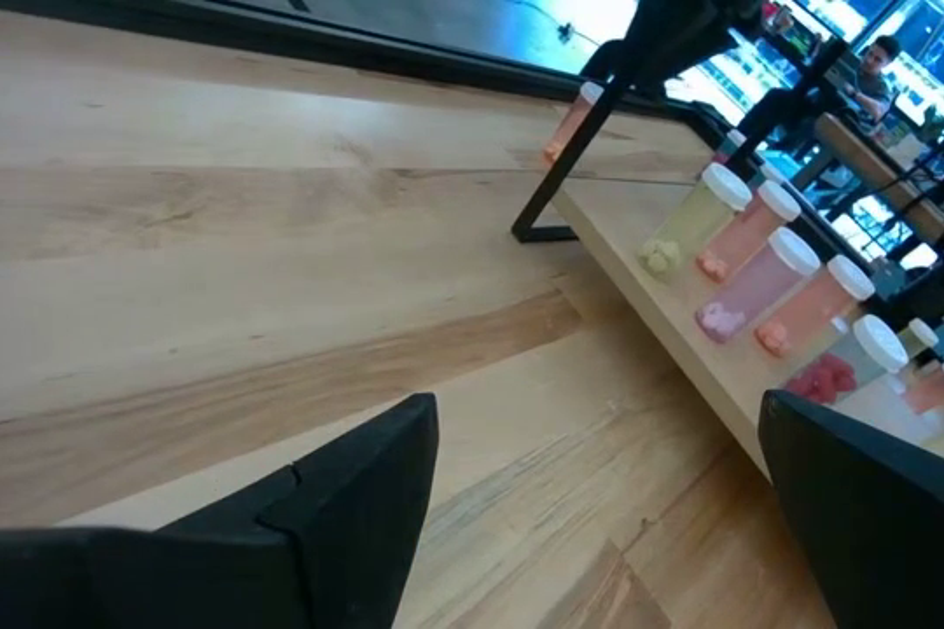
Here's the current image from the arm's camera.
### If the pink bottle at (784,262) swapped spots with whatever lies at the centre of the frame, would the centre item head left or right?
A. right B. left
A. right

### Would cropping away the right half of this picture keep the white cap at (878,339) in view?
A. yes B. no
B. no

### Which direction, right or left, do you sweep the white cap at (878,339) to get it closer to the gripper, as the camera sees it?
A. left B. right
A. left

